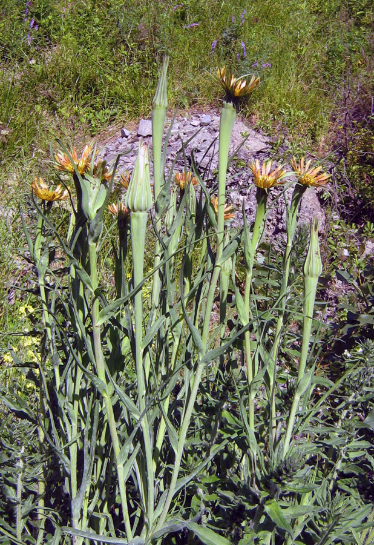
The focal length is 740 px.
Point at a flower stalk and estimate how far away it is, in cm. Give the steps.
Location: (307, 325)
Opposite edges: (285, 456), (316, 220)
Apparent size = sqrt((316 - 285)^2 + (456 - 220)^2) = 238 px
Real size ≈ 23.2 cm
Distance from the camera = focal length * real size / apparent size = 740 * 23.2 / 238 = 72.1 cm
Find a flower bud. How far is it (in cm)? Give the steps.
Location: (140, 183)
Opposite edges: (137, 211), (144, 142)
Apparent size = sqrt((144 - 137)^2 + (211 - 142)^2) = 69 px
Real size ≈ 5.9 cm
Distance from the camera = focal length * real size / apparent size = 740 * 5.9 / 69 = 63.3 cm
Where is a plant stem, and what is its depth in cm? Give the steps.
Location: (140, 369)
Opposite edges: (135, 212), (150, 527)
Apparent size = sqrt((150 - 135)^2 + (527 - 212)^2) = 315 px
Real size ≈ 27.9 cm
Distance from the camera = focal length * real size / apparent size = 740 * 27.9 / 315 = 65.5 cm
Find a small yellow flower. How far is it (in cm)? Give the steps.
Location: (309, 174)
Opposite edges: (291, 164), (325, 183)
Apparent size = sqrt((325 - 291)^2 + (183 - 164)^2) = 39 px
Real size ≈ 4.1 cm
Distance from the camera = focal length * real size / apparent size = 740 * 4.1 / 39 = 77.8 cm
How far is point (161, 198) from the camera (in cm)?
71.6
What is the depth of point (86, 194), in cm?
64.9
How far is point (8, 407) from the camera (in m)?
0.848
